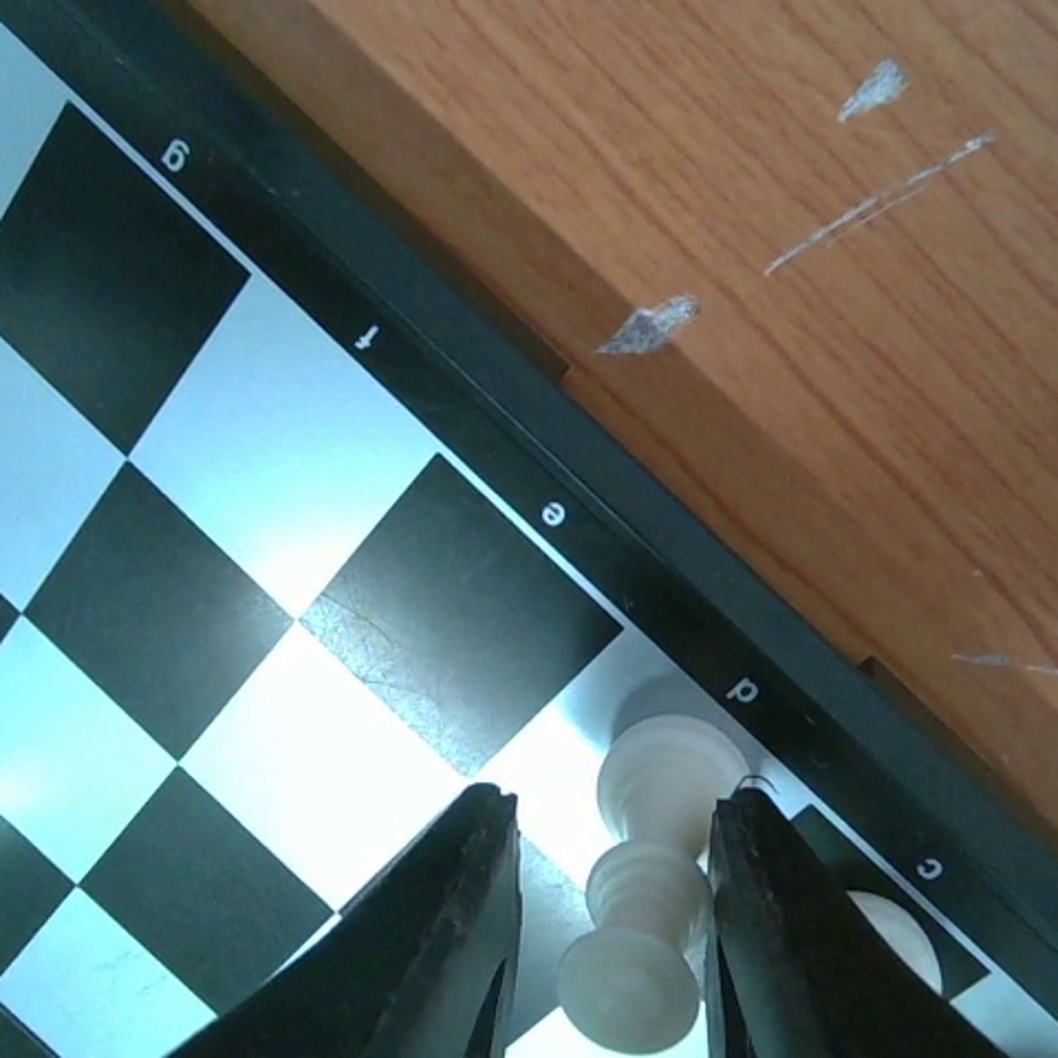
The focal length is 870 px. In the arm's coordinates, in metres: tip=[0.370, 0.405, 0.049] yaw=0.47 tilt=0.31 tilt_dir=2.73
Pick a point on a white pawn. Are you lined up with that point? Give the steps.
White pawn: pixel (627, 986)
Going straight down, the gripper lands at: (621, 833)
Offset right in the picture ≈ 0.005 m
Offset up in the picture ≈ 0.000 m
Picture right, in the arm's axes = (cos(yaw), sin(yaw)) = (cos(0.47), sin(0.47)) = (0.892, 0.453)
Picture up, in the arm's axes = (-sin(yaw), cos(yaw)) = (-0.453, 0.892)
Move = offset right × picture right + offset up × picture up = 0.005 × (0.892, 0.453) + 0.000 × (-0.453, 0.892) = (0.004, 0.002) m
Goal = tip + move = (0.370, 0.405) + (0.004, 0.002) = (0.374, 0.407) m
Length of the move = √(0.004² + 0.002²) = 0.004 m
Lined up (within 0.02 m)? 0.004 < 0.02, so yes
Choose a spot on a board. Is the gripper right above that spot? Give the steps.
Board: pixel (261, 583)
Going straight down, the gripper lands at: (621, 833)
Offset right in the picture ≈ -0.052 m
Offset up in the picture ≈ 0.022 m
Picture right, in the arm's axes = (cos(yaw), sin(yaw)) = (cos(0.47), sin(0.47)) = (0.892, 0.453)
Picture up, in the arm's axes = (-sin(yaw), cos(yaw)) = (-0.453, 0.892)
Move = offset right × picture right + offset up × picture up = -0.052 × (0.892, 0.453) + 0.022 × (-0.453, 0.892) = (-0.056, -0.004) m
Goal = tip + move = (0.370, 0.405) + (-0.056, -0.004) = (0.314, 0.401) m
Length of the move = √((-0.056)² + (-0.004)²) = 0.056 m
Lined up (within 0.02 m)? 0.056 ≥ 0.02, so no
